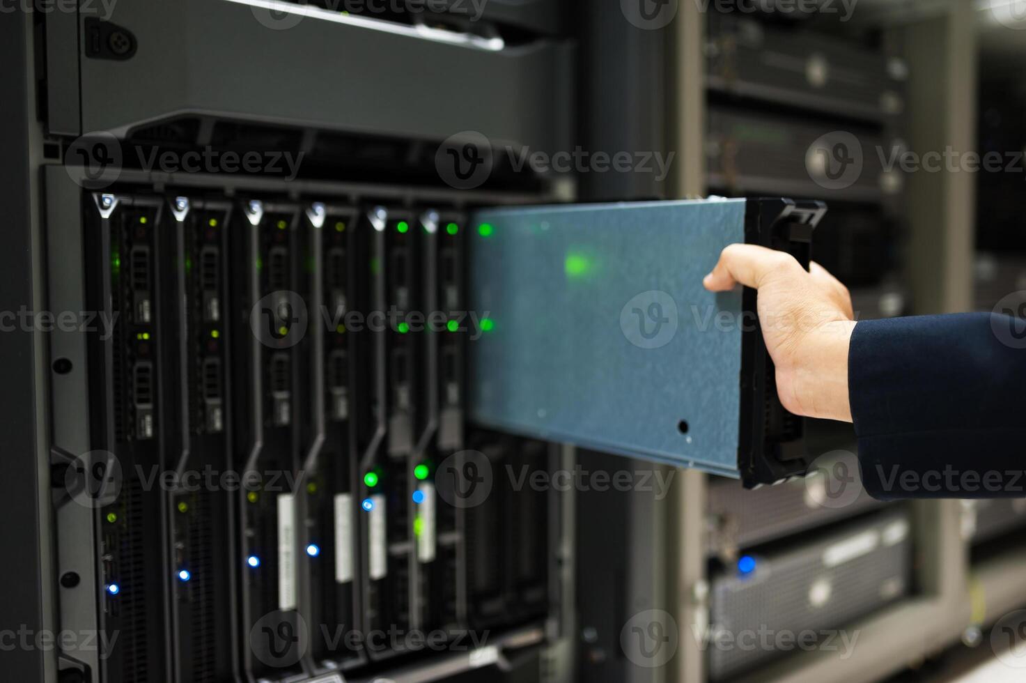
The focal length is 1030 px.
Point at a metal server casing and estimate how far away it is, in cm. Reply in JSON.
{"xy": [635, 331], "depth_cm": 72.3}
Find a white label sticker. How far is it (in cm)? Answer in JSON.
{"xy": [286, 552], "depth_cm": 78.2}
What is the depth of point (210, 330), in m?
0.746
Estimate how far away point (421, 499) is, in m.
0.854
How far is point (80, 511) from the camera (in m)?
0.696
